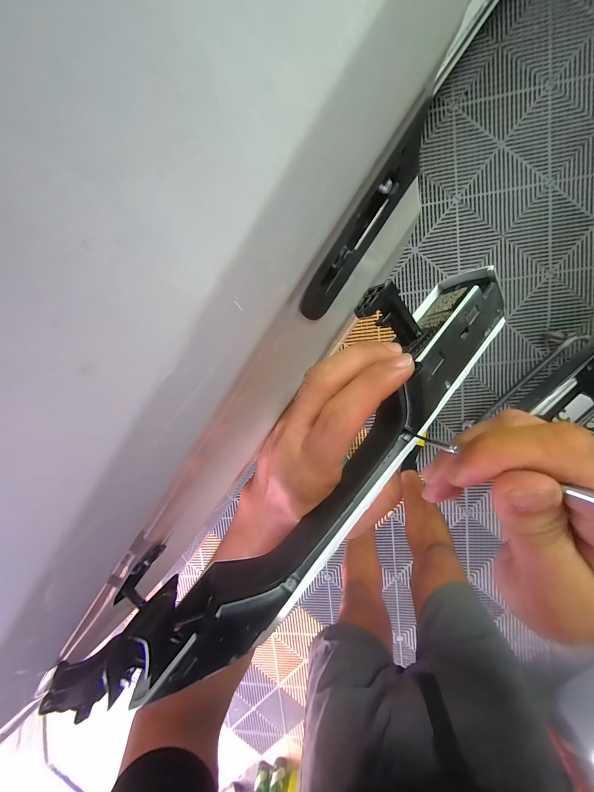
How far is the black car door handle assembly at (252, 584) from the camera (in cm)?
15.7
